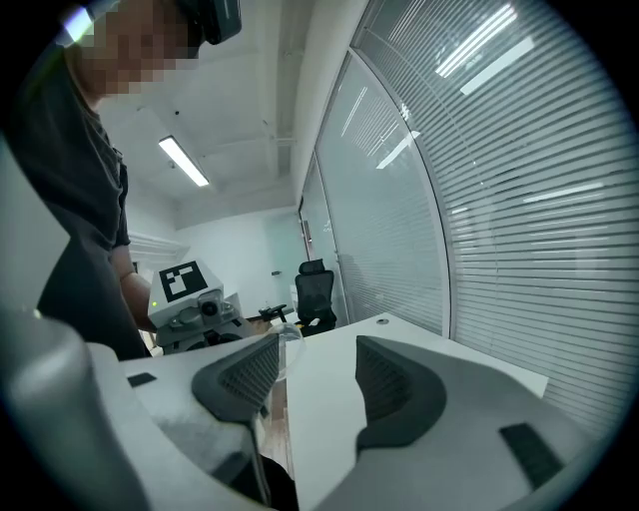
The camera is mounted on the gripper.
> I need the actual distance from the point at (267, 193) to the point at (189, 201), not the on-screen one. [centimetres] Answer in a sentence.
The straight-line distance between the point at (267, 193) and the point at (189, 201) is 198.9 cm.
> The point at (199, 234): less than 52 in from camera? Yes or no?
no
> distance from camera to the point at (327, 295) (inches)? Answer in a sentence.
The distance from the camera to the point at (327, 295) is 61.3 in.
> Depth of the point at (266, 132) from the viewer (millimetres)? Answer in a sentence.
The distance between the lens and the point at (266, 132) is 1942 mm.
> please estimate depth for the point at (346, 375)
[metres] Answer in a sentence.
The distance from the camera to the point at (346, 375) is 0.402 m.
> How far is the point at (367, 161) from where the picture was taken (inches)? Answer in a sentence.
From where the picture was taken, the point at (367, 161) is about 28.5 in away.
